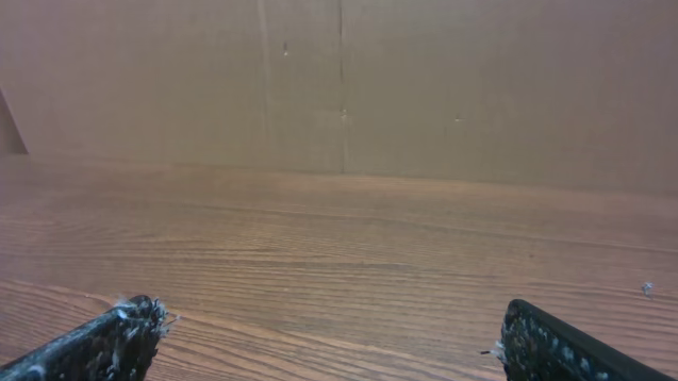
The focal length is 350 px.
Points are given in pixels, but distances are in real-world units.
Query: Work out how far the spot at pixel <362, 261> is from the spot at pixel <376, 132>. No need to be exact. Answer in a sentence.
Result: In the real scene, the spot at pixel <362, 261> and the spot at pixel <376, 132> are separated by 277 mm, point to point.
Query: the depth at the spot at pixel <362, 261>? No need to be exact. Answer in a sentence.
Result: The camera is separated from the spot at pixel <362, 261> by 415 mm.
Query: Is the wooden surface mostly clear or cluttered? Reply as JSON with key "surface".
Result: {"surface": "mostly clear"}
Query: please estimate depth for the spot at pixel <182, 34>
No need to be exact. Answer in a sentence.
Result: The camera is separated from the spot at pixel <182, 34> by 627 mm.
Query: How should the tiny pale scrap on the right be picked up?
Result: Pinch it lightly between the fingertips
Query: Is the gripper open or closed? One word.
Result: Open
